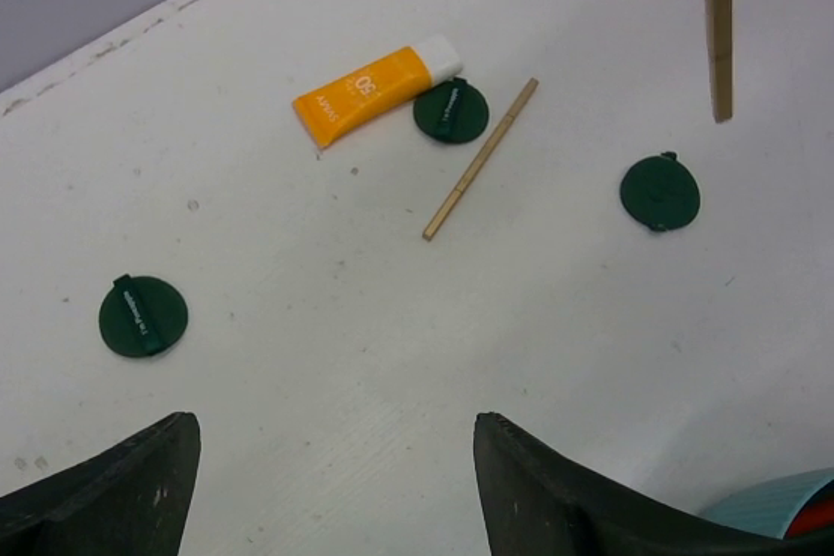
A grasp on the orange-and-white packet requires a jaw opening of about 3 centimetres.
Based on the photo, the length of the orange-and-white packet is estimated at 12 centimetres.
The orange-and-white packet sits 39 centimetres from the camera.
